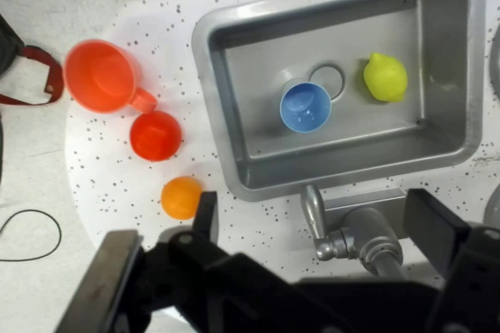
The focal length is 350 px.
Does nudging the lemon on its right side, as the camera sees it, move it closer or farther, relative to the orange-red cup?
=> closer
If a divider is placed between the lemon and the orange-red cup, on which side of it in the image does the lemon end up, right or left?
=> right
